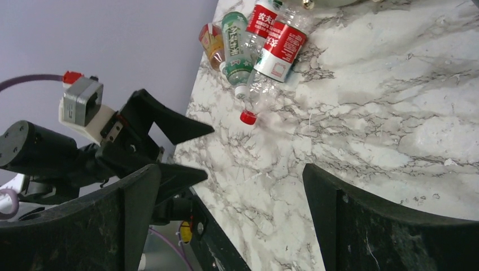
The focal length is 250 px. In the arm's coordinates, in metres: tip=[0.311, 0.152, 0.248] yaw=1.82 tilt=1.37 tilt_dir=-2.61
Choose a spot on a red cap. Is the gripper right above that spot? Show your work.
Red cap: pixel (248, 117)
Spot straight below the gripper: (399, 192)
Offset right in the image ≈ -0.223 m
Offset up in the image ≈ 0.167 m
Image right, in the arm's axes = (cos(yaw), sin(yaw)) = (cos(1.82), sin(1.82)) = (-0.247, 0.969)
Image up, in the arm's axes = (-sin(yaw), cos(yaw)) = (-0.969, -0.247)
Move = offset right * image right + offset up * image up = -0.223 * (-0.247, 0.969) + 0.167 * (-0.969, -0.247) = (-0.107, -0.257) m
New position = tip + move = (0.311, 0.152) + (-0.107, -0.257) = (0.204, -0.105) m
Distance to move = sqrt((-0.107)^2 + (-0.257)^2) = 0.278 m
Lined up (within 0.02 m)? 0.278 >= 0.02, so no
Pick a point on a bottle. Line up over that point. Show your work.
Bottle: pixel (293, 22)
Spot straight below the gripper: (399, 192)
Offset right in the image ≈ -0.086 m
Offset up in the image ≈ 0.292 m
Image right, in the arm's axes = (cos(yaw), sin(yaw)) = (cos(1.82), sin(1.82)) = (-0.247, 0.969)
Image up, in the arm's axes = (-sin(yaw), cos(yaw)) = (-0.969, -0.247)
Move = offset right * image right + offset up * image up = -0.086 * (-0.247, 0.969) + 0.292 * (-0.969, -0.247) = (-0.262, -0.155) m
New position = tip + move = (0.311, 0.152) + (-0.262, -0.155) = (0.049, -0.003) m
Distance to move = sqrt((-0.262)^2 + (-0.155)^2) = 0.304 m
Already lined up (within 0.02 m)? 0.304 >= 0.02, so no
